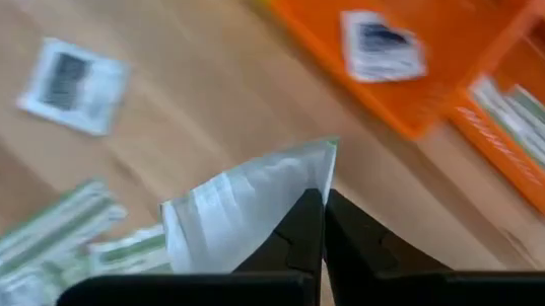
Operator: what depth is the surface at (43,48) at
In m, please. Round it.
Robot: That's 0.23 metres.
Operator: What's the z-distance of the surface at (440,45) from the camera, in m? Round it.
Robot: Close to 0.23 metres.
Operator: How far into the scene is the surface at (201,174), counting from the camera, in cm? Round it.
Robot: Close to 23 centimetres.
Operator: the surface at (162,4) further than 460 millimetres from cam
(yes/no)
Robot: No.
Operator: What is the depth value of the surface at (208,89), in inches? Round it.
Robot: Roughly 9 inches from the viewpoint.
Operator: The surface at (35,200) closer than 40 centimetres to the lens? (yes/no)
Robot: Yes.
